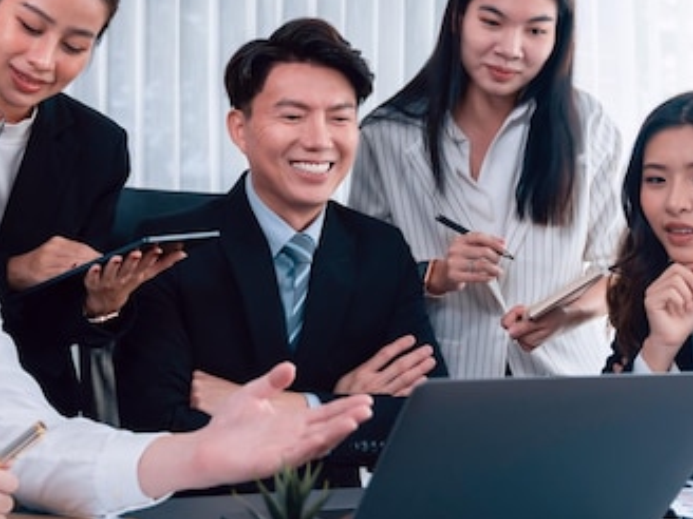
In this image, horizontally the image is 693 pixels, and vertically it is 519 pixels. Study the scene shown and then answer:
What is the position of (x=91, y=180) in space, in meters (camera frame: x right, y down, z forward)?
(-0.47, -0.15, 2.09)

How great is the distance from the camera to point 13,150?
80.7 inches

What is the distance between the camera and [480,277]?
214 cm

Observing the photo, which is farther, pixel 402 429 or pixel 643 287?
pixel 643 287

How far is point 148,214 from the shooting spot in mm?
2189

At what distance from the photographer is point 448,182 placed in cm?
238

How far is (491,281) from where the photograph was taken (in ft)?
7.47

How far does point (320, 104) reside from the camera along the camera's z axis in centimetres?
197

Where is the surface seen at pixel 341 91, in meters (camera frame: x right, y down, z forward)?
(-0.01, -0.29, 2.00)

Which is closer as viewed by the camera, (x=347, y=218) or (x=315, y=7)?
(x=347, y=218)

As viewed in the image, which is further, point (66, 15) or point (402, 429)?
point (66, 15)

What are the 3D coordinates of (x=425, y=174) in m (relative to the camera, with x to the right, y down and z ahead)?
(0.16, -0.17, 2.37)

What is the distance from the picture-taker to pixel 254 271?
1.89m

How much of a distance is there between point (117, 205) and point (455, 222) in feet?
2.24

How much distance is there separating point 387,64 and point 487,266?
7.32ft

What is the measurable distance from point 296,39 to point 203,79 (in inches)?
74.1

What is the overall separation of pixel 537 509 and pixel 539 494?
0.02 meters

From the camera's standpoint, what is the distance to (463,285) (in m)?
2.29

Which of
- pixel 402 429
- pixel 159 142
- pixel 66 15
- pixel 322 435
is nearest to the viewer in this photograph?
pixel 402 429

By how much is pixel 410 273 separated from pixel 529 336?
10.3 inches

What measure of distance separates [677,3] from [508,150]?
5.35 feet

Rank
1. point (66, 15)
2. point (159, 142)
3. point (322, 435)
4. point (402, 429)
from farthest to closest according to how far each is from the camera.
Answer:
point (159, 142) → point (66, 15) → point (322, 435) → point (402, 429)

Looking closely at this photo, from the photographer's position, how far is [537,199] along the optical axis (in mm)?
2328
